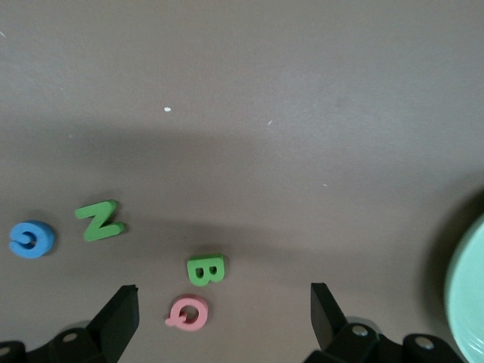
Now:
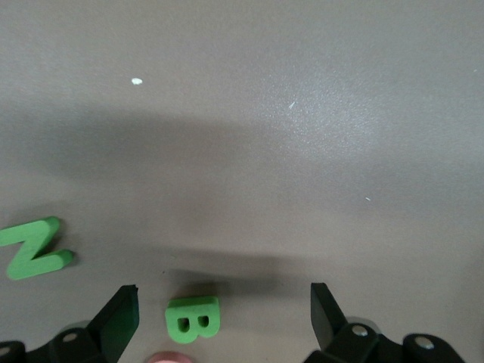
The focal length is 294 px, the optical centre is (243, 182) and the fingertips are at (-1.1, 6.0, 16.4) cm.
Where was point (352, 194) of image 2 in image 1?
[314, 182]
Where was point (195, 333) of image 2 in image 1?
[207, 278]
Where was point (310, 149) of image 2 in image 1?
[283, 151]
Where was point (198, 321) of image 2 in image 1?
[210, 270]
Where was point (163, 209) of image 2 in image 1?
[185, 194]
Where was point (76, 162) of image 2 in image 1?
[127, 163]
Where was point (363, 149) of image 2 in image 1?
[320, 151]
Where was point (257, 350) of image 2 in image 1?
[251, 292]
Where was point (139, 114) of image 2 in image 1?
[169, 131]
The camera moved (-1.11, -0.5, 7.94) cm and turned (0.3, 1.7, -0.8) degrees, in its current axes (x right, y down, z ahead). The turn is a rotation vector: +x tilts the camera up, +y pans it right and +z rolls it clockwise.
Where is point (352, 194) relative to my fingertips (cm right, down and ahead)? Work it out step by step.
In image 1: (314, 182)
Lens distortion: small
Corrected for the turn = (314, 182) rotated by (-0.3, -1.7, 0.8) degrees = (305, 184)
Parallax in x = 305 - 352 = -47 px
Pixels from centre = 305 - 243 = 62 px
Depth = (focal length * move right - pixels from centre * move ahead) / parallax = (294 * (-1.11) - 62 * 7.94) / (-47) = (-326.34 - 492.28) / (-47) = -818.62 / (-47) = 17.4 cm
Right of the camera = (x - centre x) * depth / focal length = (352 - 243) * 17.4 / 294 = 6.5 cm
Down from the camera = (y - centre y) * depth / focal length = (194 - 182) * 17.4 / 294 = 0.7 cm
Offset = (right, down, depth) - fingertips = (6.5, 0.7, 17.4) - (-1.1, 6.0, 16.4) = (7.6, -5.3, 1.0) cm
Between the fingers? no
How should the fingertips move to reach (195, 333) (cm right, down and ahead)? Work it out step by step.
In image 1: (207, 278)
Lens distortion: small
Corrected for the turn = (207, 278) rotated by (-0.3, -1.7, 0.8) degrees = (197, 280)
Parallax in y = 280 - 333 = -53 px
Pixels from centre = 280 - 182 = 98 px
Depth = (focal length * move down - pixels from centre * move ahead) / parallax = (294 * (-0.5) - 98 * 7.94) / (-53) = (-147 - 778.12) / (-53) = -925.12 / (-53) = 17.5 cm
Right of the camera = (x - centre x) * depth / focal length = (195 - 243) * 17.5 / 294 = -2.9 cm
Down from the camera = (y - centre y) * depth / focal length = (333 - 182) * 17.5 / 294 = 9.0 cm
Offset = (right, down, depth) - fingertips = (-2.9, 9.0, 17.5) - (-1.1, 6.0, 16.4) = (-1.8, 3.0, 1.1) cm
Between the fingers? no
